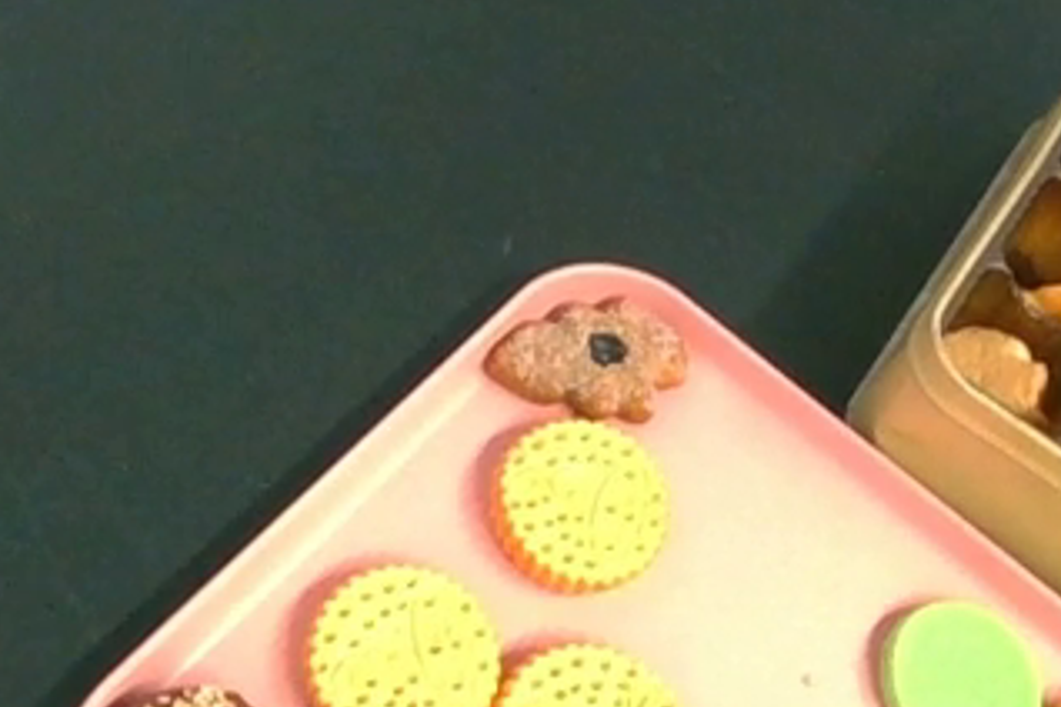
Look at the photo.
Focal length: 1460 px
How long would the brown flower-shaped cookie at <598, 355> be if I held it up to a ruler?
4.9 centimeters
How far from the camera would you say the brown flower-shaped cookie at <598, 355> is?
40.0 centimeters
